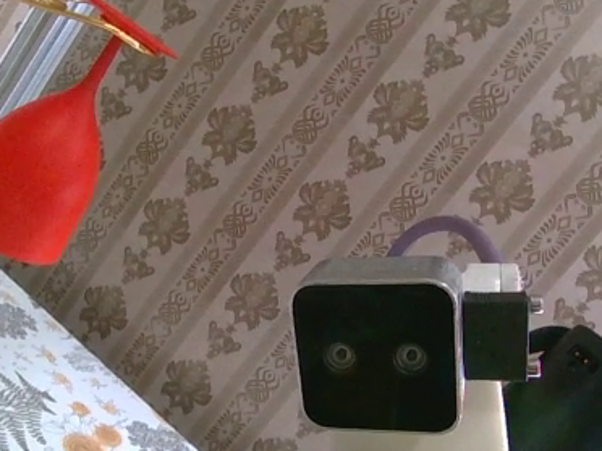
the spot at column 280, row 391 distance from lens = 72.2cm
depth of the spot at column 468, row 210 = 67.5cm
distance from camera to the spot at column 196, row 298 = 75.1cm
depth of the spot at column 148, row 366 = 76.6cm
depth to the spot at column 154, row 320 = 76.5cm
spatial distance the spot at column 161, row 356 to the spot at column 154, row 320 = 4.4cm
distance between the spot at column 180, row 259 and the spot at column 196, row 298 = 5.0cm
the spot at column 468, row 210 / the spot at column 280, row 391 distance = 29.5cm
